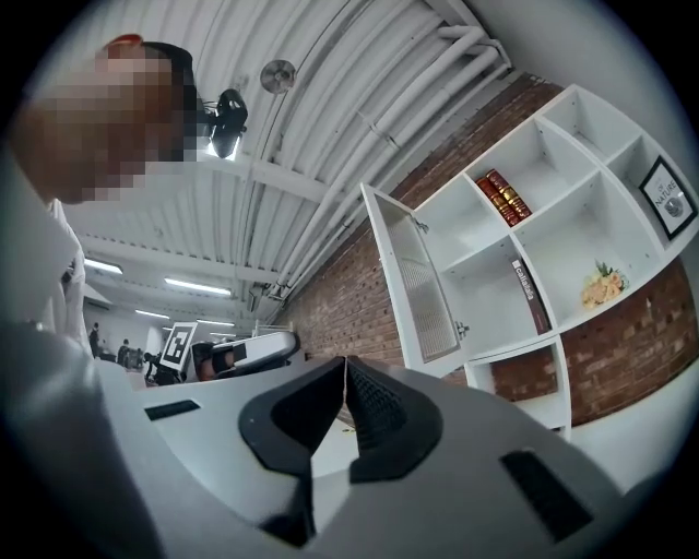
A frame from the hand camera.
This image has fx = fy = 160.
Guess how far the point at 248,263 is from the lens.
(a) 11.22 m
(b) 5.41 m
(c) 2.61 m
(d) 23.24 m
(c) 2.61 m
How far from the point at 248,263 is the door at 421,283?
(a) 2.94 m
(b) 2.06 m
(a) 2.94 m
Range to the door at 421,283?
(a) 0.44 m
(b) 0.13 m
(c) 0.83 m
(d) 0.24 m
(a) 0.44 m
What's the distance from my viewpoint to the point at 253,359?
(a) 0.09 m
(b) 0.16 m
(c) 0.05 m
(b) 0.16 m
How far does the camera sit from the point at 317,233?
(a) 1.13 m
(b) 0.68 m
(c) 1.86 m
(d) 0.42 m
(c) 1.86 m
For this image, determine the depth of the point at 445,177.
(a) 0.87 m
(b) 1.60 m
(a) 0.87 m
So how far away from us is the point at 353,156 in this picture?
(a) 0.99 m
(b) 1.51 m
(a) 0.99 m
